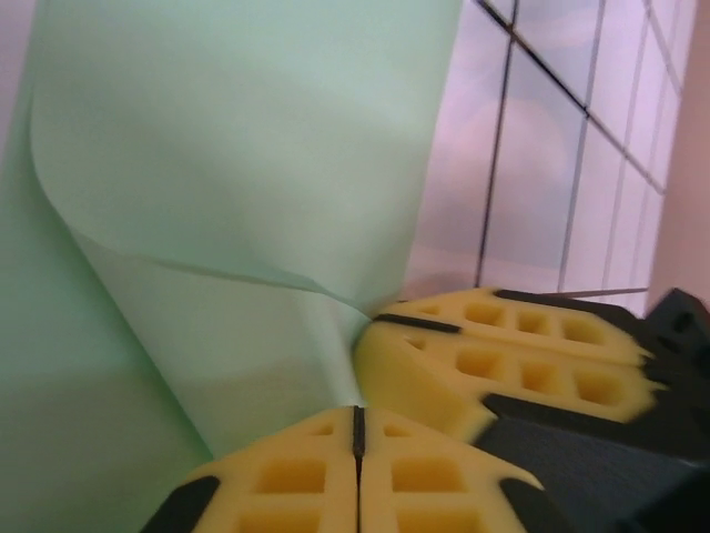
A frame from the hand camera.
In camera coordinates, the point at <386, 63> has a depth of 113 millimeters.
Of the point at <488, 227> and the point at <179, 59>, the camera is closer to the point at <179, 59>.
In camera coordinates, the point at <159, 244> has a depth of 76 millimeters.
